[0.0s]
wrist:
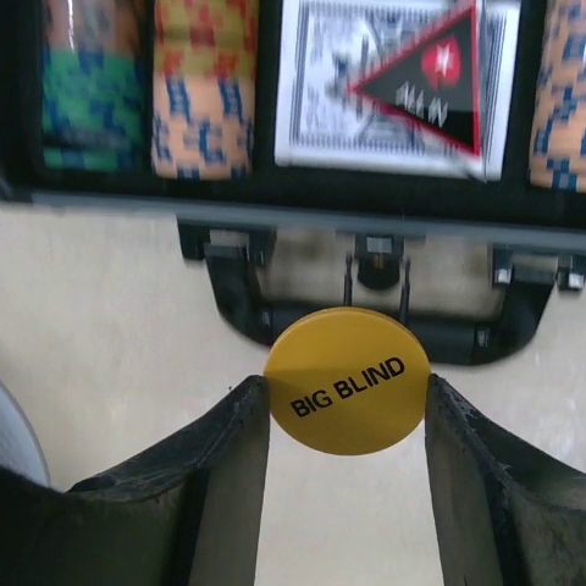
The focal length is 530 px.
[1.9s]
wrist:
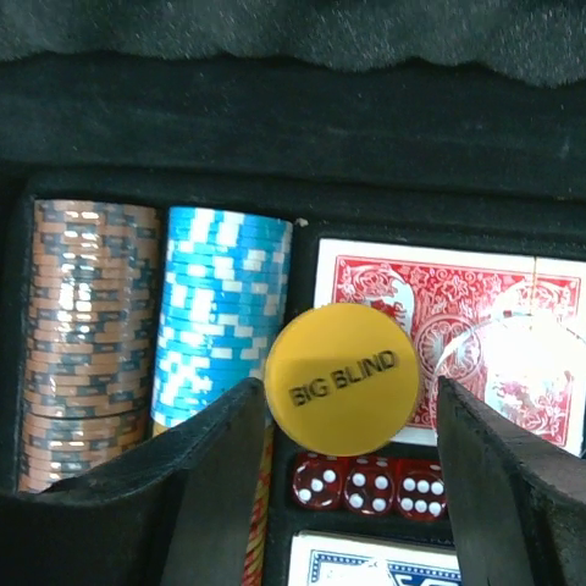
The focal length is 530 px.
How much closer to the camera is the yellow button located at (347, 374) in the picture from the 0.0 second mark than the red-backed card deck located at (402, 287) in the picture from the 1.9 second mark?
3.4 cm
